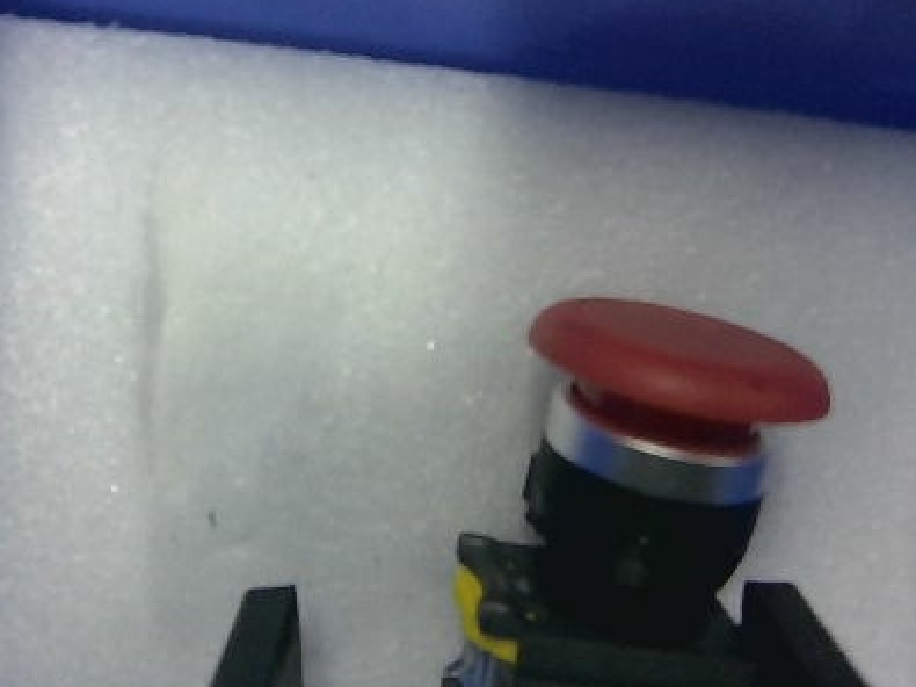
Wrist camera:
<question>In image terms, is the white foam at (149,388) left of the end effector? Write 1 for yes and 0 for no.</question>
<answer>1</answer>
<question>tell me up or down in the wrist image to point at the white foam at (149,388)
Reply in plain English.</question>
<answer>Head up to aim at the white foam at (149,388).</answer>
